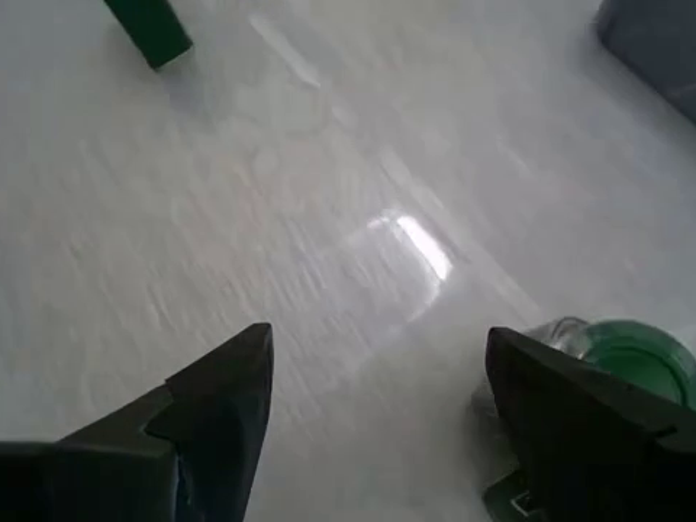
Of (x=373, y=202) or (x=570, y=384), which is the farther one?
(x=373, y=202)

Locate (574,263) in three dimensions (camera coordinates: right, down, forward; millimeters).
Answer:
(120, 1, 251)

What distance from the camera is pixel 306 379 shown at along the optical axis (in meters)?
0.244

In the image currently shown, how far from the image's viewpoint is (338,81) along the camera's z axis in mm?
290

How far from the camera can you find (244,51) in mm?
301

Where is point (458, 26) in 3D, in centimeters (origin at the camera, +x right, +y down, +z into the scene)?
(6.9, -14.7, 29.5)

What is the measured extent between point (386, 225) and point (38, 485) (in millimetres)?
235

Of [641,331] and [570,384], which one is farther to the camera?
[641,331]

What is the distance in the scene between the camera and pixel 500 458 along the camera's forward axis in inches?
8.99

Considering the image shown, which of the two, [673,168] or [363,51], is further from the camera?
[363,51]

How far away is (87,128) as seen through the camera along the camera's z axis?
0.966 feet

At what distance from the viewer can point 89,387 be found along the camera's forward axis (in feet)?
0.821

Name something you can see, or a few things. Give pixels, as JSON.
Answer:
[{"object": "round green-lidded glass jar", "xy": [630, 369]}]

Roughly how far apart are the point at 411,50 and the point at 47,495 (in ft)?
0.995

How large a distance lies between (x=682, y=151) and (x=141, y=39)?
0.316 meters

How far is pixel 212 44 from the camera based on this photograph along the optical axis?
12.01 inches

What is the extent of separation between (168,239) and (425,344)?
0.514 ft

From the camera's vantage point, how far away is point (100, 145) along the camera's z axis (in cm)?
29.0
